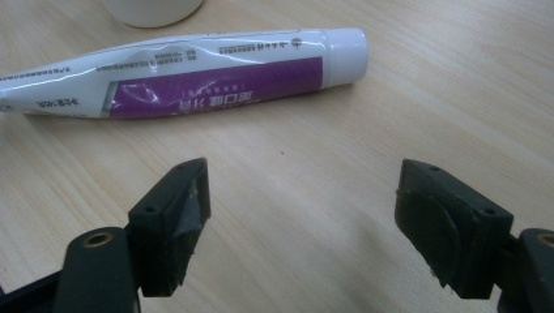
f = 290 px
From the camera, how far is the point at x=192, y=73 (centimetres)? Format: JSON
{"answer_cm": 13.8}
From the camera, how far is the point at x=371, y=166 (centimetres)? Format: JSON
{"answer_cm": 14.0}
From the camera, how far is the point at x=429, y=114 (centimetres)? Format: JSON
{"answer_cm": 15.3}
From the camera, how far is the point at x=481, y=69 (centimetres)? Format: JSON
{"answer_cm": 16.6}
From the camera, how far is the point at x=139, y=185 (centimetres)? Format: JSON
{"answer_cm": 14.0}
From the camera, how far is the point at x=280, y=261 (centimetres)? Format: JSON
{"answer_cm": 12.2}
